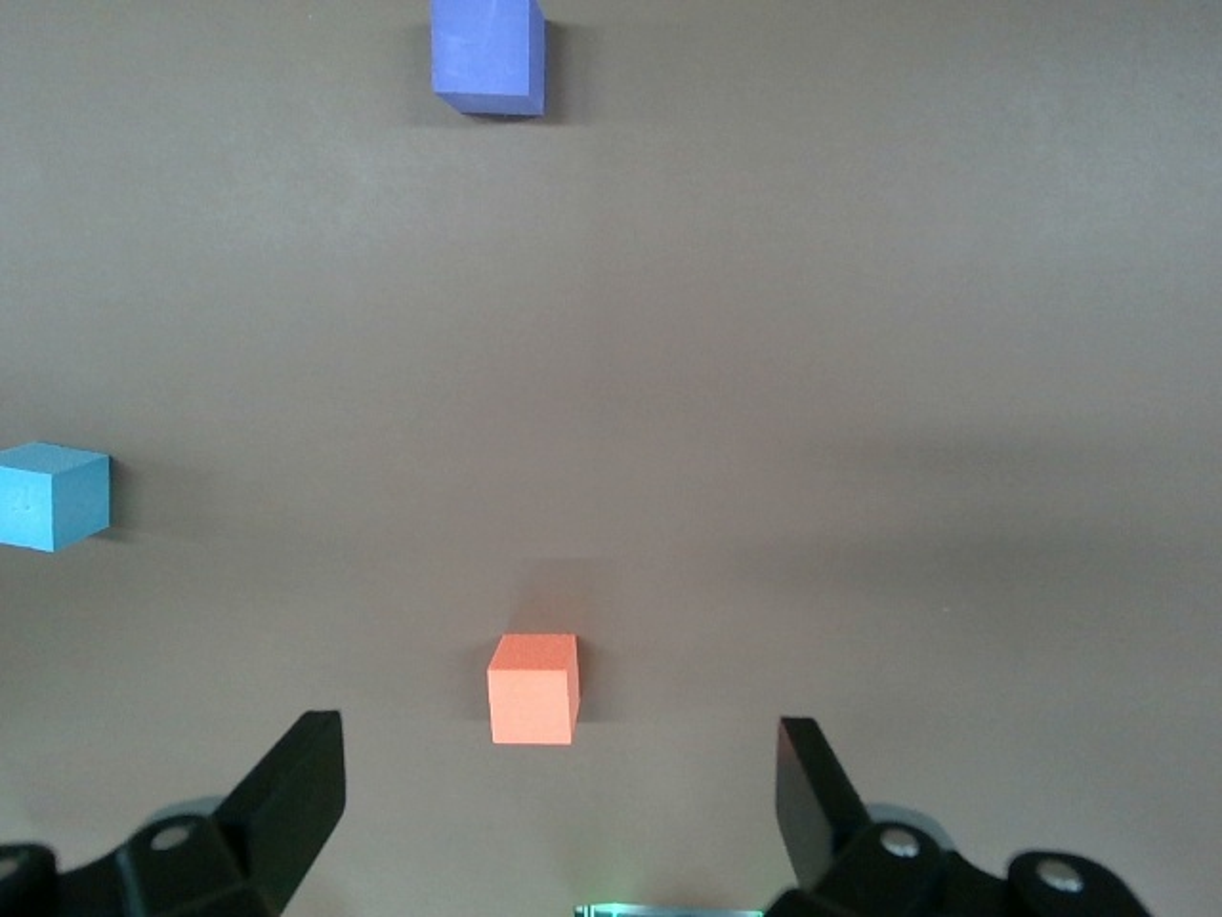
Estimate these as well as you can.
If tape were laid horizontally from the left edge of the picture, which would it reach only using more tape, the blue block at (x=52, y=486) or the orange block at (x=531, y=669)?
A. the orange block B. the blue block
A
A person faces the camera. To push the orange block at (x=531, y=669) toward the blue block at (x=52, y=486), which way should they slide it, their left or right?
A. right B. left
A
